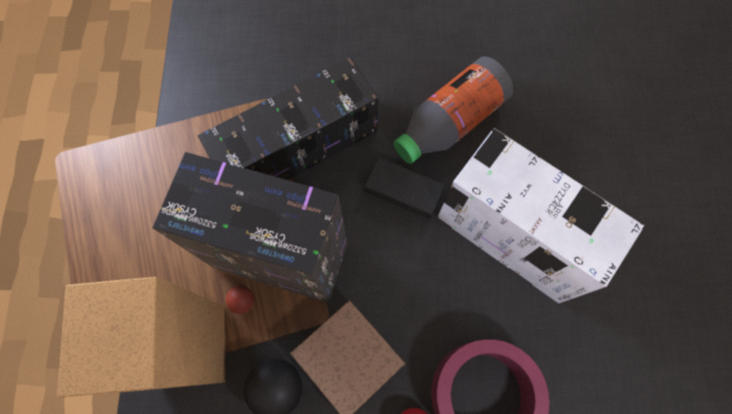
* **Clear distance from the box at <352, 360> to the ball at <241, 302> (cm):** 6.3 centimetres
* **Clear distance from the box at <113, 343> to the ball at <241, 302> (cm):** 0.6 centimetres
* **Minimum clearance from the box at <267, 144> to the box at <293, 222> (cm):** 0.9 centimetres
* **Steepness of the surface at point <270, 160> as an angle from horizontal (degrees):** 90 degrees
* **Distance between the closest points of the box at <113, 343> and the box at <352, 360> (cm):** 7.1 centimetres
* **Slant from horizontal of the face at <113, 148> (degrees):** 0 degrees
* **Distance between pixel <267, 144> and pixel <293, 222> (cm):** 14.3 centimetres
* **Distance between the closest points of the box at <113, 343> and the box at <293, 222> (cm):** 3.4 centimetres
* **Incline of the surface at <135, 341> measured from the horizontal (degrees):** 0 degrees
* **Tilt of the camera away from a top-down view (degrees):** 17 degrees
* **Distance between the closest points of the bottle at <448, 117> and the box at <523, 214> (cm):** 3.3 centimetres
